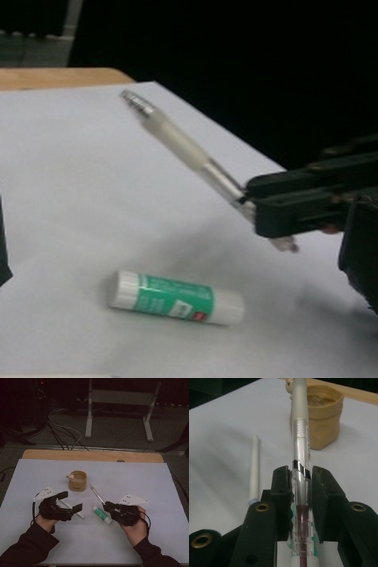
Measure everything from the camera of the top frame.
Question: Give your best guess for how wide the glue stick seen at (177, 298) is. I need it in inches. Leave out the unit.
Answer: 1.0

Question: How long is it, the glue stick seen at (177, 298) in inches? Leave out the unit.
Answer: 3.8

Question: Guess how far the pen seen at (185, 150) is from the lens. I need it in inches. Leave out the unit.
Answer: 6.6

